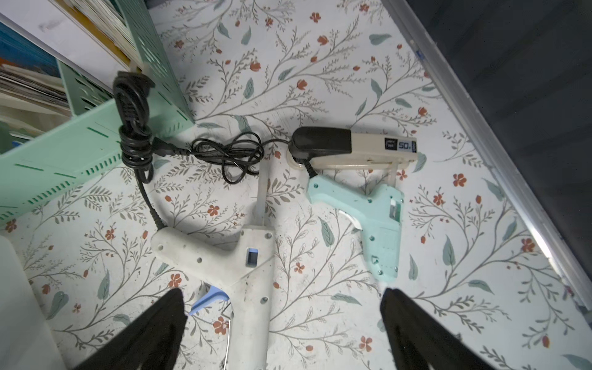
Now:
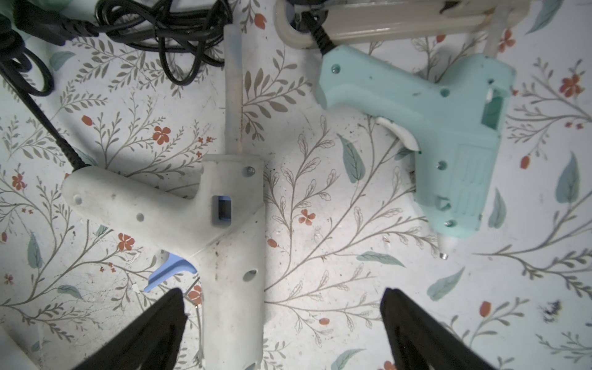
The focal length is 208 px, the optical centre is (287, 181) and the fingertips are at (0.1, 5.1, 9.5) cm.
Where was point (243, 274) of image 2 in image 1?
[260, 298]
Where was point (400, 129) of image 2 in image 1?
[350, 217]
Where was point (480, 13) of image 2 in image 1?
[386, 163]
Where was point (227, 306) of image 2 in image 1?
[249, 319]
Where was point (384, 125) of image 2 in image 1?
[342, 214]
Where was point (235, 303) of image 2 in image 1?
[254, 318]
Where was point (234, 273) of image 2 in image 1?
[256, 297]
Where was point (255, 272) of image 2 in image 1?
[266, 299]
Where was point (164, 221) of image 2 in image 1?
[215, 263]
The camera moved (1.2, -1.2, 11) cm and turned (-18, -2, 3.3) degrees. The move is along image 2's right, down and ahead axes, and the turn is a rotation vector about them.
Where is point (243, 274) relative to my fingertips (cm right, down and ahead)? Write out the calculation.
Match in image 1: (260, 298)
Lens distortion: small, but non-square pixels can throw off triangulation
Depth by eye ≈ 12.9 cm
Right of the camera ≈ -2.7 cm
Down from the camera ≈ 5.4 cm
From the fingertips = (right, down, depth) - fingertips = (-2.7, 5.4, 12.9) - (0.1, 5.1, 9.5) = (-2.8, 0.3, 3.4) cm
Between the fingers? no
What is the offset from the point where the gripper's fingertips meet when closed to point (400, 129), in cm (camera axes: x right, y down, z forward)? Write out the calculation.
Match in image 1: (350, 217)
Lens distortion: small
Corrected for the turn = (350, 217) rotated by (18, 2, -3.3) degrees = (358, 147)
Shift in x = 358 - 400 = -42 px
Pixels from centre = 358 - 287 = 71 px
Depth = (focal length * move right - pixels from centre * move ahead) / shift = (208 * 1.2 - 71 * 11) / (-42) = (249.6 - 781) / (-42) = -531.4 / (-42) = 12.7 cm
Right of the camera ≈ 7.0 cm
Down from the camera ≈ -3.0 cm
From the fingertips = (right, down, depth) - fingertips = (7.0, -3.0, 12.7) - (0.1, 5.1, 9.5) = (6.9, -8.1, 3.2) cm
Between the fingers? no
